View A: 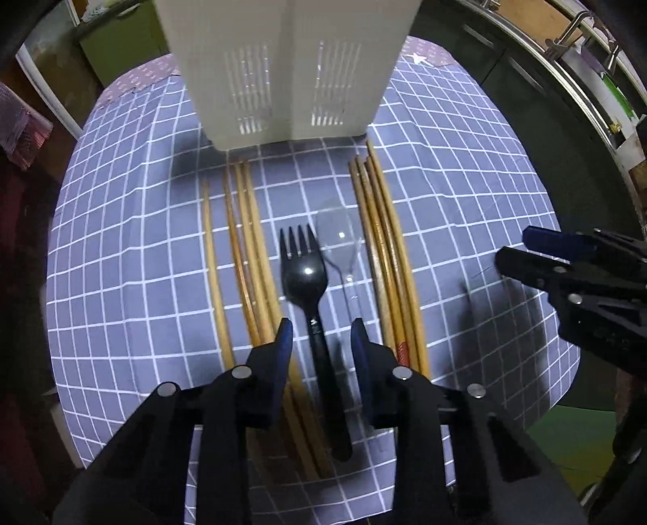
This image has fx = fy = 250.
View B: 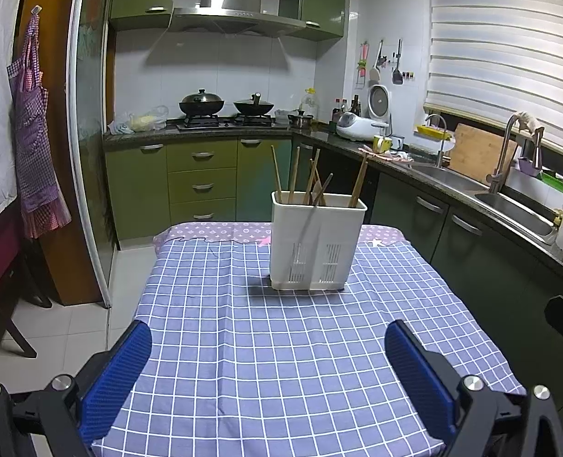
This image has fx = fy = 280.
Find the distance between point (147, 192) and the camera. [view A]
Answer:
20.1 cm.
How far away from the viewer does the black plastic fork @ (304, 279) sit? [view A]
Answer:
17.4 cm.
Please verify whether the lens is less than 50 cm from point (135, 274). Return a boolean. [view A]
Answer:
True
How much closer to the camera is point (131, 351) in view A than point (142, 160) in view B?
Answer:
142.3 cm.
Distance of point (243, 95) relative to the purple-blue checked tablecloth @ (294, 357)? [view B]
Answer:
225.9 cm.
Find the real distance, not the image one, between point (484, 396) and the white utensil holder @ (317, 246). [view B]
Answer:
39.0 cm.
